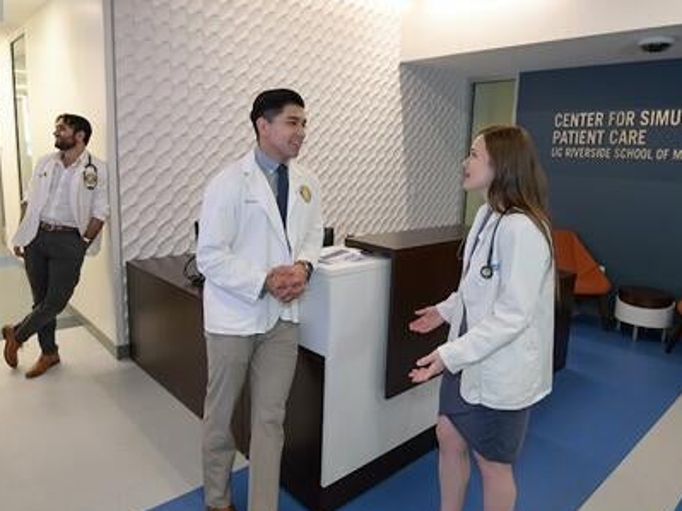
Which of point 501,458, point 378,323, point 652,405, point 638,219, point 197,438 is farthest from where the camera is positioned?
point 638,219

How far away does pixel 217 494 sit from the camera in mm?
2113

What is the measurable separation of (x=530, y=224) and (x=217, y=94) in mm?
3210

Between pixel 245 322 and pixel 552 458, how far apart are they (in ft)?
6.52

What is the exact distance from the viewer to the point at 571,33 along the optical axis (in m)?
4.15

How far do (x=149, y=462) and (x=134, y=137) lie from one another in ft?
7.34

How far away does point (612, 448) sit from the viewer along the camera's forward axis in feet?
9.76

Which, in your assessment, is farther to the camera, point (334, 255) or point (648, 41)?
point (648, 41)

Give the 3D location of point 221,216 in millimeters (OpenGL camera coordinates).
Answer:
(-426, 141, -1827)

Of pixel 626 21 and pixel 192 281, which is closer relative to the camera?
pixel 192 281

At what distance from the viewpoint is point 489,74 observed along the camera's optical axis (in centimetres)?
628

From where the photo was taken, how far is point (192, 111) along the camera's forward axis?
397cm

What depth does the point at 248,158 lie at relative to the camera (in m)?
1.93

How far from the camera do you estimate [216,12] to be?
4006 mm

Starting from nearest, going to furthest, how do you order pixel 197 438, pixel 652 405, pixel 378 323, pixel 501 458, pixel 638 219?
pixel 501 458 → pixel 378 323 → pixel 197 438 → pixel 652 405 → pixel 638 219

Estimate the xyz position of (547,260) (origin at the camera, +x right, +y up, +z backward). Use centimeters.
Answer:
(64, -2, -160)

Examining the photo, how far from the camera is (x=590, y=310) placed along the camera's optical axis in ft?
18.5

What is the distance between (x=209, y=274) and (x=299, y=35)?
3.47 m

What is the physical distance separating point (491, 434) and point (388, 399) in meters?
0.77

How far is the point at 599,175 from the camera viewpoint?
17.9 ft

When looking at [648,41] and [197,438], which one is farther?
[648,41]

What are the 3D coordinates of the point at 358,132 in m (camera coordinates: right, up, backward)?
(0.18, 1.30, -5.41)

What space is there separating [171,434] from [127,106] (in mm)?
2253
